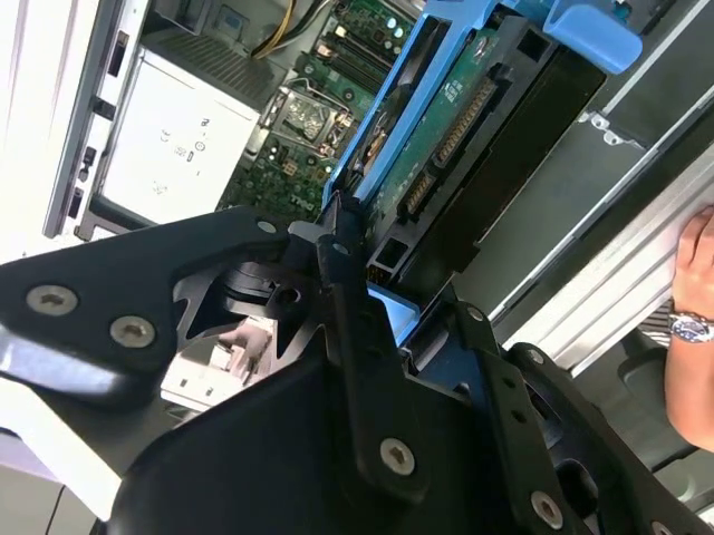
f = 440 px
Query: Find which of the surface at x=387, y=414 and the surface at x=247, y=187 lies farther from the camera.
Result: surface at x=247, y=187
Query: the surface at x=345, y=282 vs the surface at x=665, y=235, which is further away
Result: surface at x=665, y=235
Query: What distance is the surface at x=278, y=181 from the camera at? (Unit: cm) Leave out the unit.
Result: 45.9
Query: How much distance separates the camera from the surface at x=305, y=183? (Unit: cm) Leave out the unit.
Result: 46.1
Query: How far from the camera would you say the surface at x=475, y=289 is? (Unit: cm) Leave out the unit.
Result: 42.3
